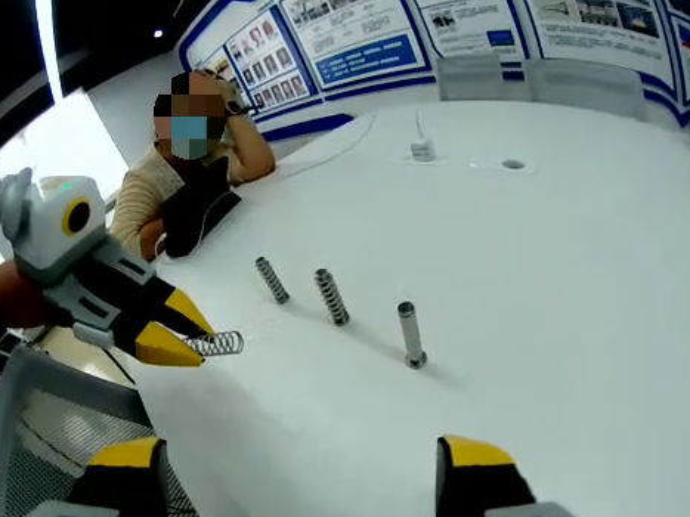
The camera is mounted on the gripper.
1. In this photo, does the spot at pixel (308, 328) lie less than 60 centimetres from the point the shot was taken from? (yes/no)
yes
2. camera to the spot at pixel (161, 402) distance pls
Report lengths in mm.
approximately 261 millimetres
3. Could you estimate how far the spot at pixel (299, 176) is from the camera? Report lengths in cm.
approximately 71.5 centimetres
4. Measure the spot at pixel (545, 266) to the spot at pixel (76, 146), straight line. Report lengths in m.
approximately 4.765 metres
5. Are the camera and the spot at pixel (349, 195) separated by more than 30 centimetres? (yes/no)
yes
